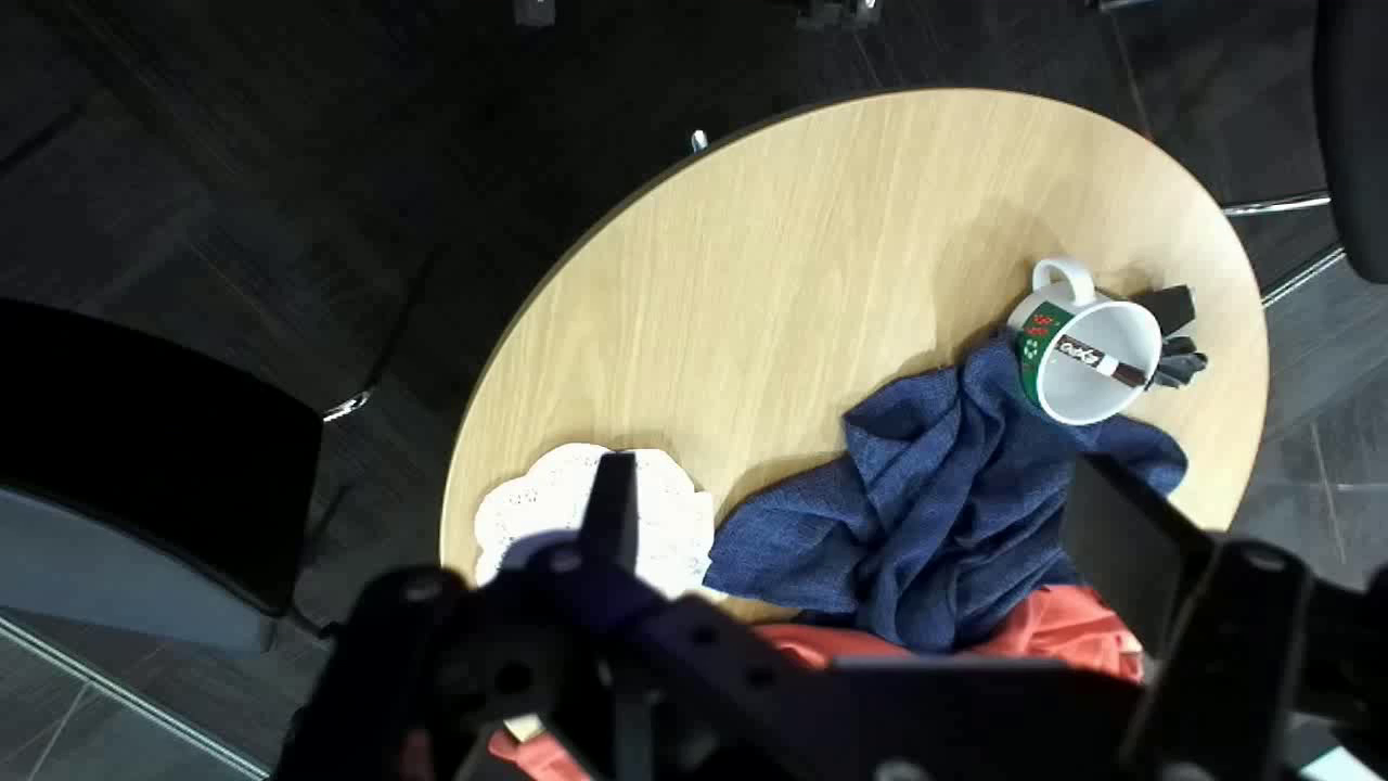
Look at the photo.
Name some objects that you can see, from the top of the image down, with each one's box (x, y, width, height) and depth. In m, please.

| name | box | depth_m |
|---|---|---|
| white mug | [1007, 257, 155, 168] | 0.695 |
| black chair | [0, 300, 412, 350] | 0.661 |
| brown marker | [1056, 335, 91, 52] | 0.714 |
| dark blue cloth | [705, 336, 481, 317] | 0.775 |
| white scalloped paper doily | [474, 443, 248, 156] | 0.780 |
| red cloth | [488, 586, 654, 195] | 0.900 |

